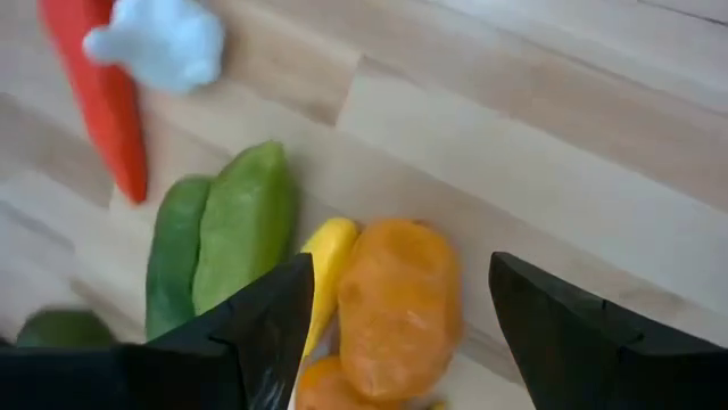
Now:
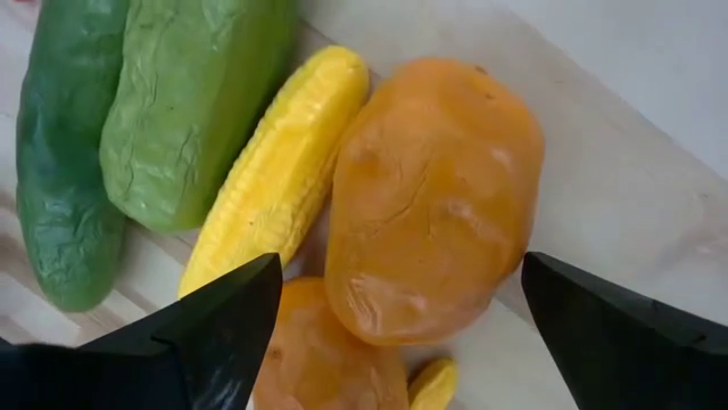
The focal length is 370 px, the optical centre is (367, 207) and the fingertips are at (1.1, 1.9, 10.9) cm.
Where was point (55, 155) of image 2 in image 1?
[168, 299]
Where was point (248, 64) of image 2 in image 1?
[269, 235]
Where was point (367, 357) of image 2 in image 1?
[371, 407]
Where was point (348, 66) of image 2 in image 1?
[341, 228]
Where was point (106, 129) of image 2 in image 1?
[195, 281]
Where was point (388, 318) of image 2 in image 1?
[380, 383]
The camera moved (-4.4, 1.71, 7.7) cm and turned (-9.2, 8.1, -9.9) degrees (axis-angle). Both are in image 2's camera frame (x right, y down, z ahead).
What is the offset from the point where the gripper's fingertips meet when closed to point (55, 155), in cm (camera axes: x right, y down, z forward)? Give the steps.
In image 1: (168, 299)
Lens distortion: small
Without the rotation = (168, 299) rotated by (9.2, -8.1, 9.9) degrees = (91, 201)
Disparity in y = 201 − 155 = 46 px
Pixels from centre = 201 − 207 = -6 px
Depth = (focal length × move down − pixels from centre × move ahead) ÷ disparity = (370 × 1.71 − (-6) × 7.7) ÷ 46 = (632.7 − (-46.2)) ÷ 46 = 678.9 ÷ 46 = 14.8 cm
Right of the camera ≈ -12.7 cm
Down from the camera ≈ -2.1 cm
From the fingertips = (right, down, depth) − fingertips = (-12.7, -2.1, 14.8) − (1.1, 1.9, 10.9) = (-13.8, -4.0, 3.9) cm
Is that point where the fingertips would close? no
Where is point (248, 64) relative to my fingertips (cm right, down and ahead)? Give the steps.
In image 1: (269, 235)
Lens distortion: small
Without the rotation = (269, 235) rotated by (9.2, -8.1, 9.9) degrees = (212, 153)
Disparity in y = 153 − 64 = 89 px
Pixels from centre = 153 − 207 = -54 px
Depth = (focal length × move down − pixels from centre × move ahead) ÷ disparity = (370 × 1.71 − (-54) × 7.7) ÷ 89 = (632.7 − (-415.8)) ÷ 89 = 1048.5 ÷ 89 = 11.8 cm
Right of the camera = (x − centre x) × depth ÷ focal length = (248 − 367) × 11.8 ÷ 370 = -3.8 cm
Down from the camera = (y − centre y) × depth ÷ focal length = (64 − 207) × 11.8 ÷ 370 = -4.6 cm
From the fingertips = (right, down, depth) − fingertips = (-3.8, -4.6, 11.8) − (1.1, 1.9, 10.9) = (-4.9, -6.5, 0.9) cm
Is that point where the fingertips would close? no
